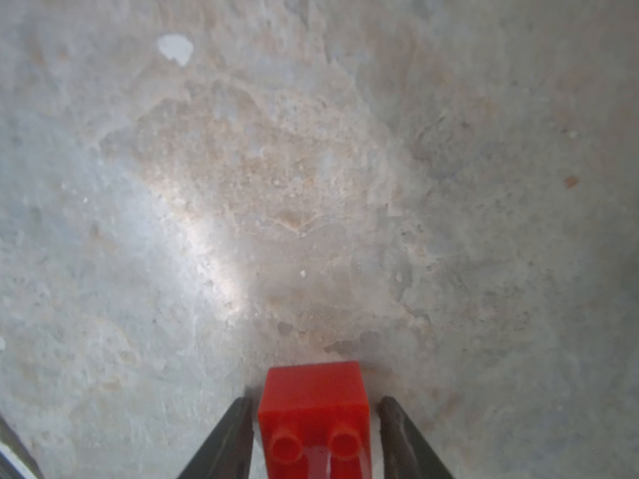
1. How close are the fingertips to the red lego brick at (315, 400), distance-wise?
approx 2.2 cm
